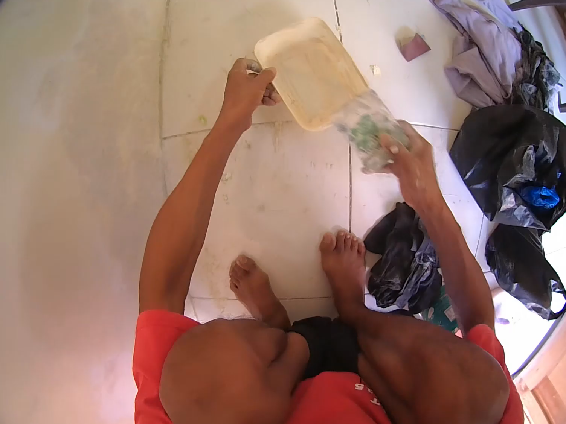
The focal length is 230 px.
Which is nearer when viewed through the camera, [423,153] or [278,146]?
[423,153]

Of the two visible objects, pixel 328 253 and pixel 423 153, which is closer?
pixel 423 153

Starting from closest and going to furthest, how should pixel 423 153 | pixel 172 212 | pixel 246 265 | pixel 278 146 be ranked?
pixel 172 212 → pixel 423 153 → pixel 278 146 → pixel 246 265

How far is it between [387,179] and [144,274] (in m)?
0.46

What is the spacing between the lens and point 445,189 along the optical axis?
442 millimetres

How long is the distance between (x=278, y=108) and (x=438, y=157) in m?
0.36

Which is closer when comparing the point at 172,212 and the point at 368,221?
the point at 172,212

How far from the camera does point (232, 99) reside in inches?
11.13

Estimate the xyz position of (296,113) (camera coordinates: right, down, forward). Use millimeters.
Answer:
(26, -191, 420)

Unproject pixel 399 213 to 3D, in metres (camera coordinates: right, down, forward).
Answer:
(0.243, 0.001, 0.442)

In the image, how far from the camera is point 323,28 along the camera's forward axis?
1.004 ft

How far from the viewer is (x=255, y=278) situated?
0.49m

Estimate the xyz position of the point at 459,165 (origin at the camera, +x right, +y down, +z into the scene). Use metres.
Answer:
(0.391, -0.108, 0.402)

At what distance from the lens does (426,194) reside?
27.0 cm

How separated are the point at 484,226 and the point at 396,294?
32.0cm

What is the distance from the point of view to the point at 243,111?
0.29 meters

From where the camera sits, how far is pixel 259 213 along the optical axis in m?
0.48

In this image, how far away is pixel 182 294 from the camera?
0.25 meters

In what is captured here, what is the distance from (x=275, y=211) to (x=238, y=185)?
9.2cm

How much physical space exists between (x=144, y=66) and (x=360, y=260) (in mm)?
616

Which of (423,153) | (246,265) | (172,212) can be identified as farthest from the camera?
(246,265)

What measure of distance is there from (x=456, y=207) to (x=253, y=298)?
0.53 m

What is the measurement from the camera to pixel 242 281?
0.49 m
